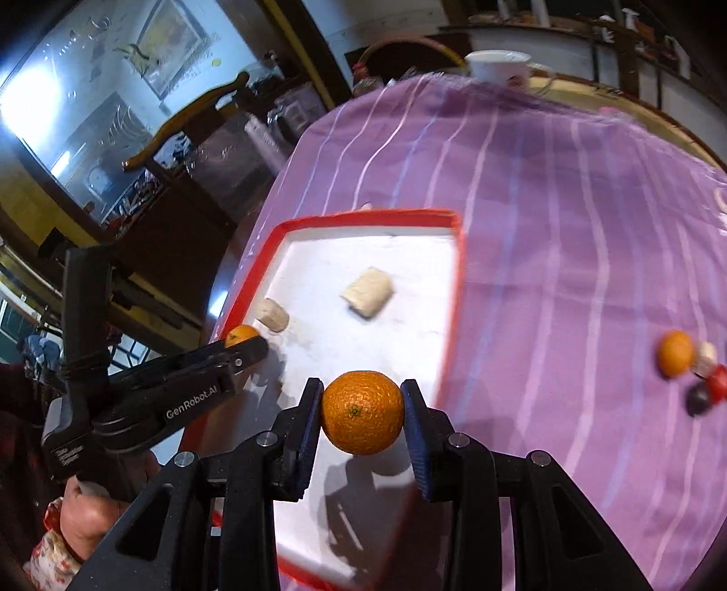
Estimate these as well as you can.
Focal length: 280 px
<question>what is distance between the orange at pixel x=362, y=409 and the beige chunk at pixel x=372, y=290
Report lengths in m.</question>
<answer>Close to 0.124 meters.</answer>
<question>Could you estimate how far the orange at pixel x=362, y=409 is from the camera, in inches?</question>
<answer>About 3.8 inches from the camera.</answer>
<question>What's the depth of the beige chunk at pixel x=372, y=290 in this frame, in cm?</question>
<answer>About 20.8 centimeters from the camera.</answer>
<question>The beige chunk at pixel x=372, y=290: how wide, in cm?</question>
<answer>About 3.8 centimeters, judging by the image.</answer>
